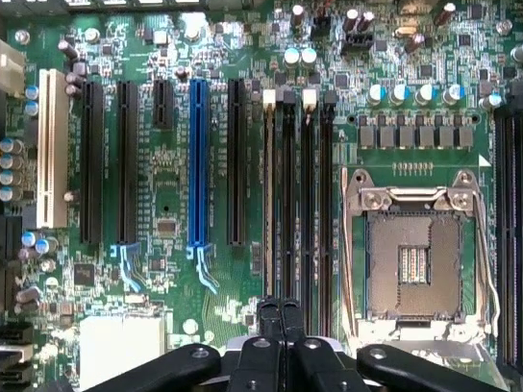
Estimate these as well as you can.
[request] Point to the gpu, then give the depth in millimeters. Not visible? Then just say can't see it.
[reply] can't see it
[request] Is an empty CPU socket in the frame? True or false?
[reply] True
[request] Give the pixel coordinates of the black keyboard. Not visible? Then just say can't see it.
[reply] can't see it
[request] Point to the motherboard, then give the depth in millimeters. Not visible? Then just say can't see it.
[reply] (172, 194), 212 mm
